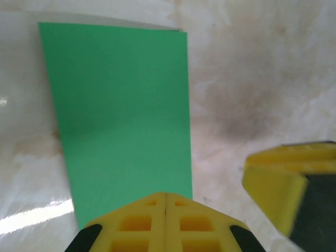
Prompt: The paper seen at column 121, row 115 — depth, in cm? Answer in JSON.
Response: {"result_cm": 14.0}

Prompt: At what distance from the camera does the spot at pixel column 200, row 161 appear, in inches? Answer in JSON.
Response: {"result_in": 7.4}

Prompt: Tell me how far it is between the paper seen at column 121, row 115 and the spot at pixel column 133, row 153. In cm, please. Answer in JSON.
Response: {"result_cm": 2.9}

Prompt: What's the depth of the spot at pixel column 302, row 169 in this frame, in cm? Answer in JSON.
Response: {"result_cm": 9.8}

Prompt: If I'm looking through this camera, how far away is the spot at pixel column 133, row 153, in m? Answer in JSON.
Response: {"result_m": 0.150}

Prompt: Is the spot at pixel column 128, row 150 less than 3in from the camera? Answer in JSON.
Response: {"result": false}

